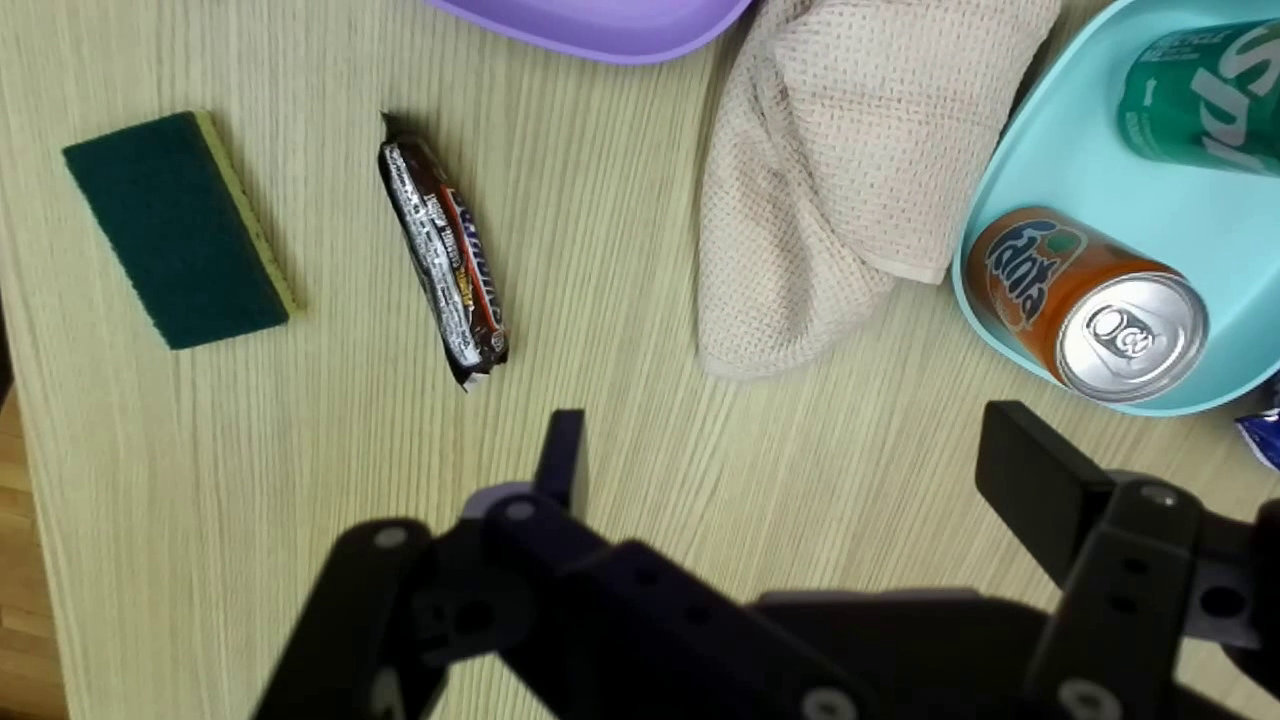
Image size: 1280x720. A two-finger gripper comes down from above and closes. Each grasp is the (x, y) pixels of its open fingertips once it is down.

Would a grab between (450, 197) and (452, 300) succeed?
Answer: No

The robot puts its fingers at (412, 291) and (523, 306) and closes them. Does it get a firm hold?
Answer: Yes

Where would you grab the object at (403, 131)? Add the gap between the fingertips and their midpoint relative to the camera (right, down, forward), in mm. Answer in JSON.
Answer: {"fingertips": [[402, 260], [502, 239]], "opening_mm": 54, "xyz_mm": [-100, -52, 373]}

